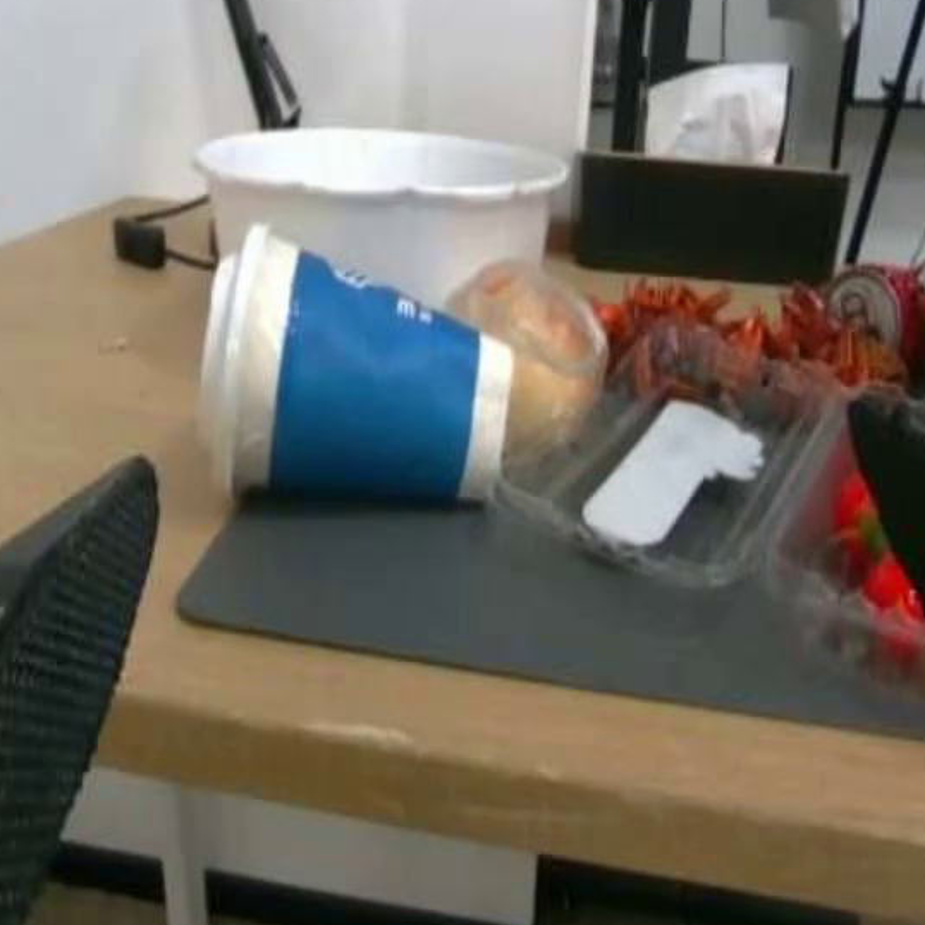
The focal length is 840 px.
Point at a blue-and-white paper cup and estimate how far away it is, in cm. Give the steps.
Pixel: (339, 387)
Endpoints: (205, 353), (507, 391)
Size in pixels = sqrt((507 - 205)^2 + (391 - 353)^2) = 304 px
Physical size ≈ 11.7 cm
Depth = focal length * physical size / size in pixels = 840 * 11.7 / 304 = 32.3 cm
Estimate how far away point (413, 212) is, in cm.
40.0
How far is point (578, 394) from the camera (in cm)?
37.9
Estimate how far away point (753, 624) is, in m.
0.27
